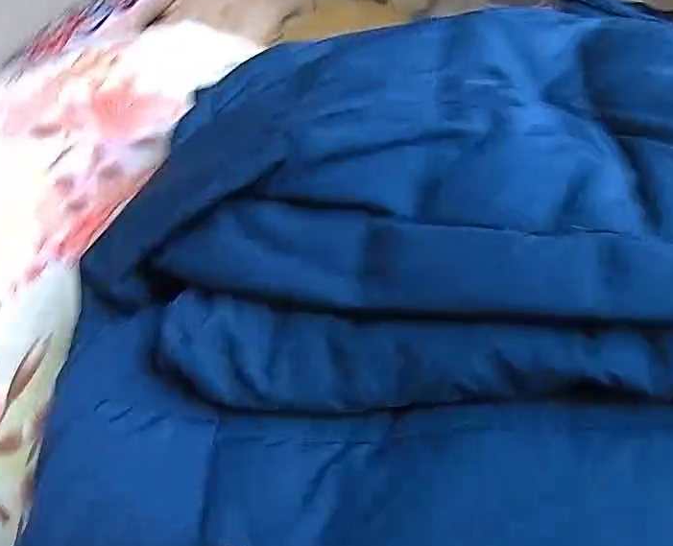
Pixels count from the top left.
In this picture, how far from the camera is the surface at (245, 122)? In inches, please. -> About 6.6 in.
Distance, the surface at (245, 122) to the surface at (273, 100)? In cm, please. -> About 1.2 cm.
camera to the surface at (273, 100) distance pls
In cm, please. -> About 17.4 cm.
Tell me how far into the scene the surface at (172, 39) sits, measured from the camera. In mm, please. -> About 387 mm.
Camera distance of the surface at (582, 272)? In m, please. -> About 0.110 m.
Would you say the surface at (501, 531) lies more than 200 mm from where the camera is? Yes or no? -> No.
